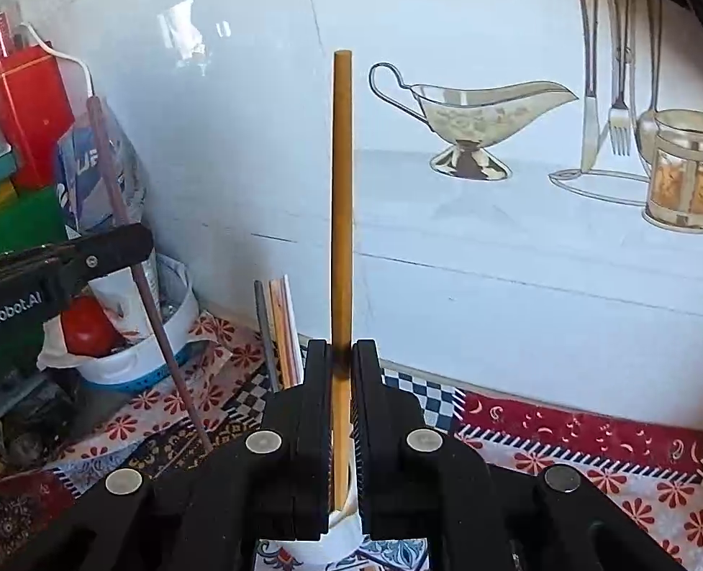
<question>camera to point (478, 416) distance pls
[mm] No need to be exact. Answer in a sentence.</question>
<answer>From where the picture was taken, point (478, 416) is about 400 millimeters away.</answer>
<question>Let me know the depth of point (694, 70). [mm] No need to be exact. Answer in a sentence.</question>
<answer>The depth of point (694, 70) is 165 millimeters.</answer>
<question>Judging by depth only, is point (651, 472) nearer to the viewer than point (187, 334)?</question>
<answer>yes</answer>
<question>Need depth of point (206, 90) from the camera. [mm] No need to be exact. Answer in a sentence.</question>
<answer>Along the camera's viewing axis, point (206, 90) is 352 millimeters out.</answer>
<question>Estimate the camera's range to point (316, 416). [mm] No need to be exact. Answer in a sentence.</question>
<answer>The camera is separated from point (316, 416) by 89 millimeters.</answer>
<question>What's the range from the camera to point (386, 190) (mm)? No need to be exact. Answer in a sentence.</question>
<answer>The distance between the lens and point (386, 190) is 325 millimeters.</answer>
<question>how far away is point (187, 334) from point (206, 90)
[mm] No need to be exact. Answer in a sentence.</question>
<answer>The estimated distance from point (187, 334) to point (206, 90) is 276 millimeters.</answer>
